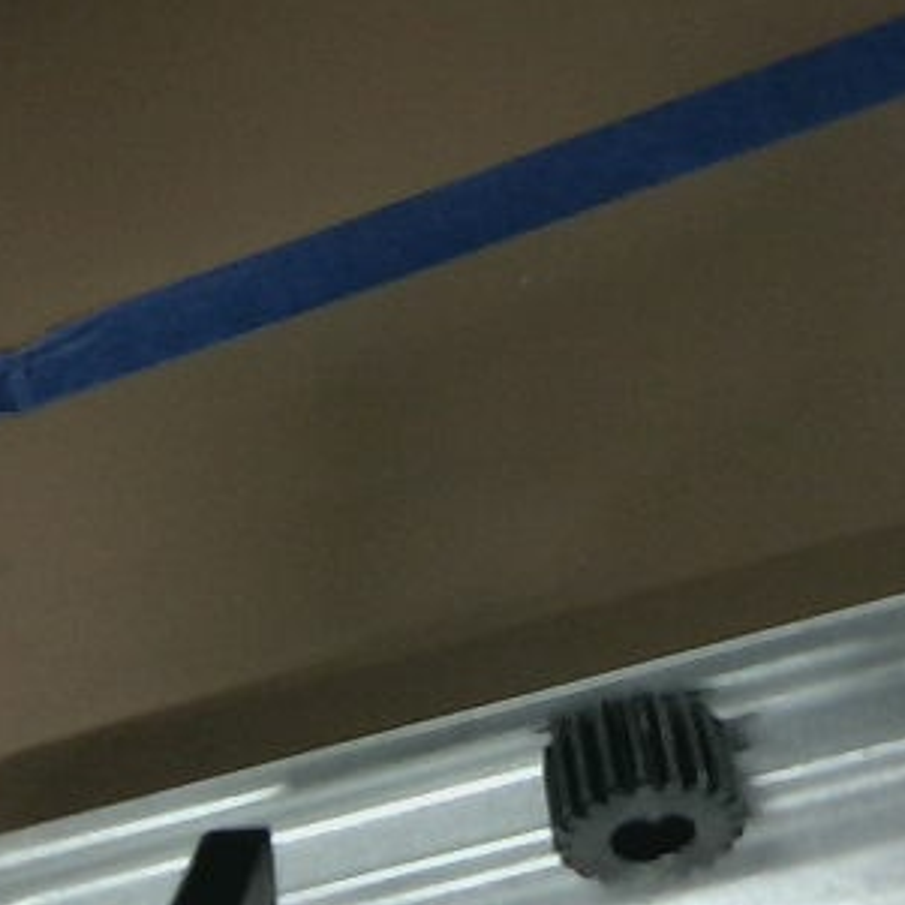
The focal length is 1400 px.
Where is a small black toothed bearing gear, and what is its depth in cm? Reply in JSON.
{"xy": [638, 768], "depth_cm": 14.9}
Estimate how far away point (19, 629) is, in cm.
18.4
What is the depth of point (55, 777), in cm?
18.0
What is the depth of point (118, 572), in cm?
18.4
